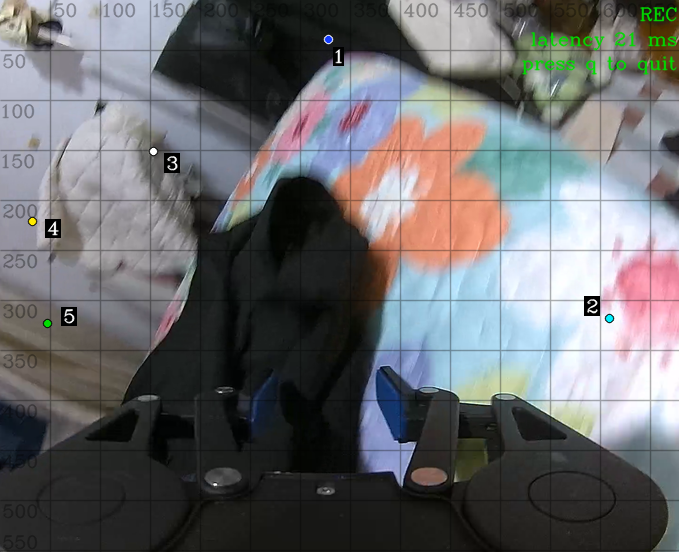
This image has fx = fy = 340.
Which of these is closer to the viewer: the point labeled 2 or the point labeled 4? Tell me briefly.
Should be the point labeled 2.
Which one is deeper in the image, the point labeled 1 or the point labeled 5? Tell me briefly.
The more distant is the point labeled 5.
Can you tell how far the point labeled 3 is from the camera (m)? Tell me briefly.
Roughly 0.951 meters.
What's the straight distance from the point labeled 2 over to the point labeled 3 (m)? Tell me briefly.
Just about 1.169 meters.
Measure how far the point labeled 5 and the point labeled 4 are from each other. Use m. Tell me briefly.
Roughly 0.520 meters.
